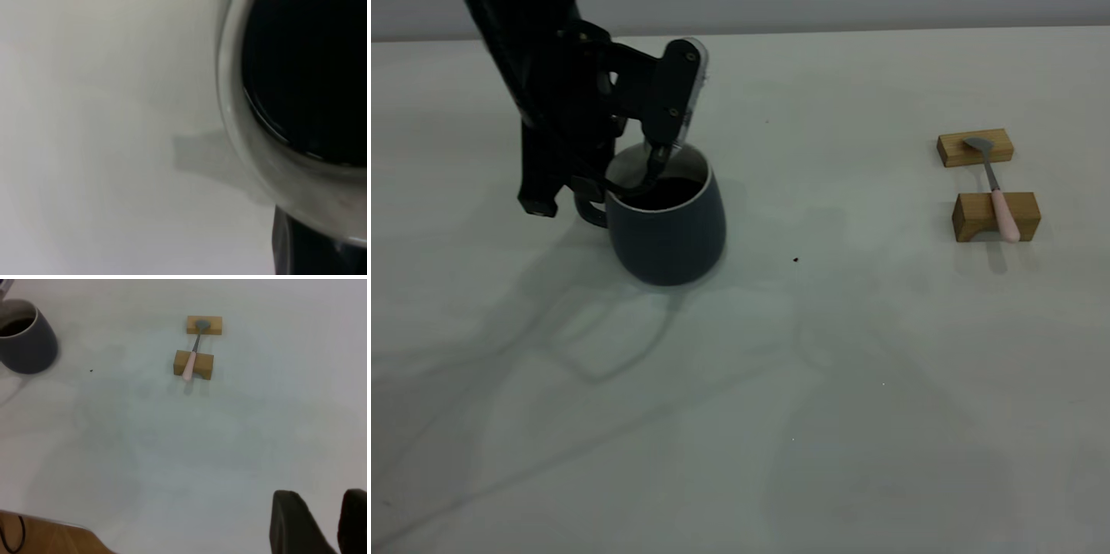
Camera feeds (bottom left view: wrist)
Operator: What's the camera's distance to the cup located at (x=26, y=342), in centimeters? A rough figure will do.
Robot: about 48 cm
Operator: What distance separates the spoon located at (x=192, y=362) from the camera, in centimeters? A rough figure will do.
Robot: about 53 cm
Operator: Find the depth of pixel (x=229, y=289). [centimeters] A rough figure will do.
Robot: about 65 cm
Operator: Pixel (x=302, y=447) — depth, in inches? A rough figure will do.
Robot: about 19 in
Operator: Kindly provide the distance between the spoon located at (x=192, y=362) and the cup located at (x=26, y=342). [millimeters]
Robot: about 236 mm
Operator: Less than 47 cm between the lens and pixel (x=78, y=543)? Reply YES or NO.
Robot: NO
